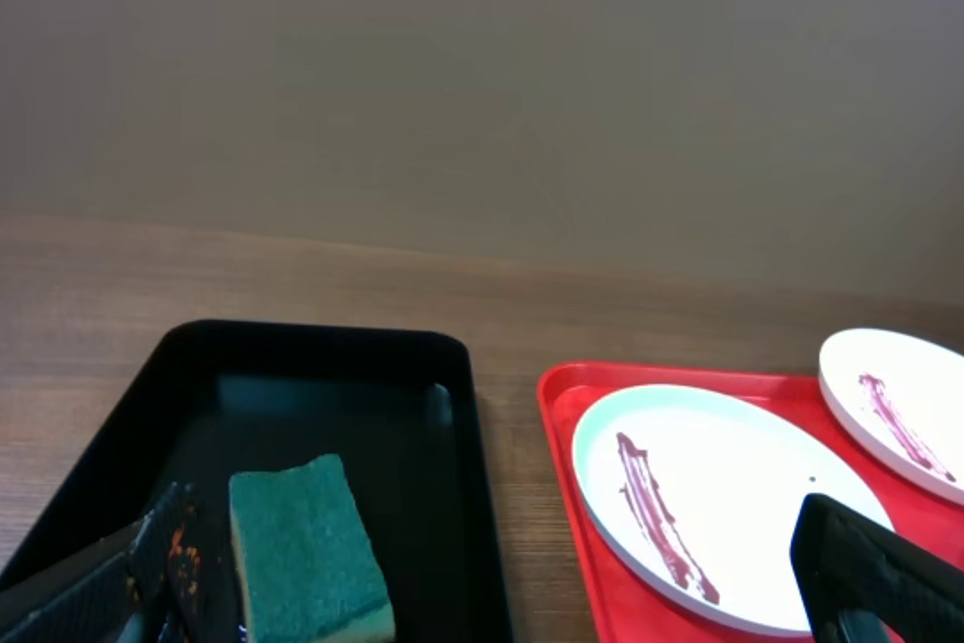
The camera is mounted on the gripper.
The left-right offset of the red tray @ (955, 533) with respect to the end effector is 11 inches to the right.
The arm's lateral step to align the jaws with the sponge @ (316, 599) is 3 inches to the left.
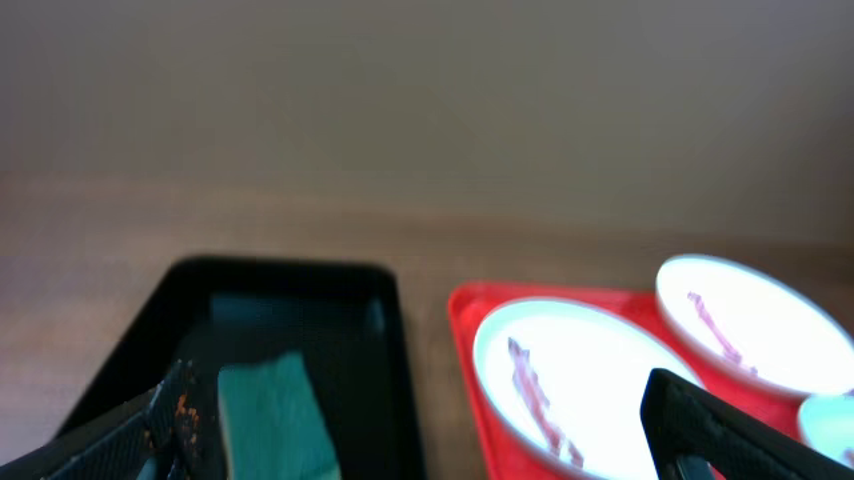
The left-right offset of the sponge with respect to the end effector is 3 inches to the left.
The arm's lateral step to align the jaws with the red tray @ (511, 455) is 2 inches to the right.
